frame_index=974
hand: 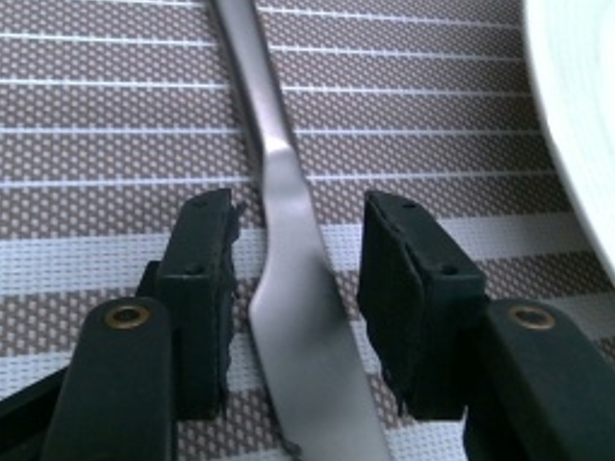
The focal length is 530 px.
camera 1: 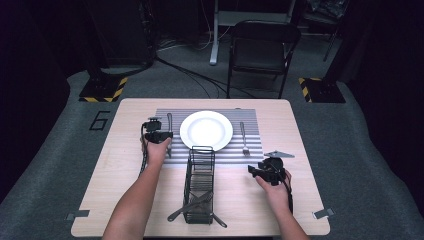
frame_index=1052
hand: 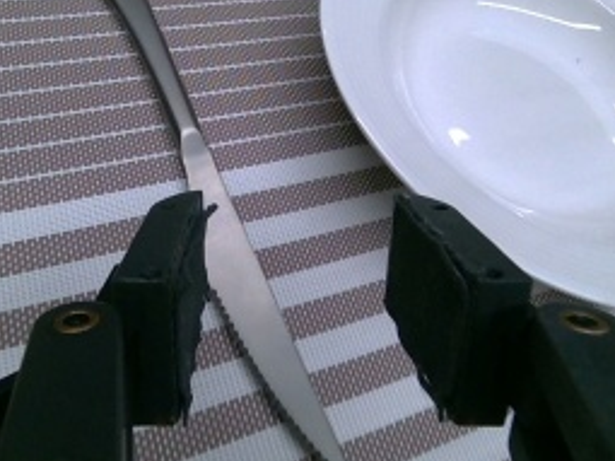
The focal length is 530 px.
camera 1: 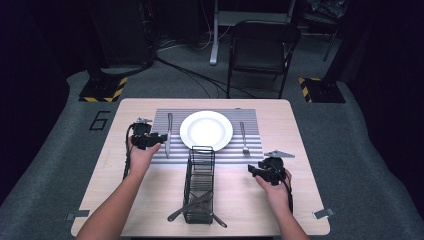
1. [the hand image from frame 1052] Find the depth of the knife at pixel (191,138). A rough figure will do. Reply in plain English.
I'd estimate 192 mm.
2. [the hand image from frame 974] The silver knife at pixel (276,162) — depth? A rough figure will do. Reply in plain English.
About 112 mm from the camera.
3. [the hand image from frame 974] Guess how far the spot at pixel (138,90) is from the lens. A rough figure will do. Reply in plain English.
Around 119 mm.
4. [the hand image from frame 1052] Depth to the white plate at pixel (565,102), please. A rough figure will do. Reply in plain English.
Looks like 259 mm.
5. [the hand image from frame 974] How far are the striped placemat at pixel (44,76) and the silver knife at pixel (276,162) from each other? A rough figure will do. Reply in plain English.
Close to 57 mm.
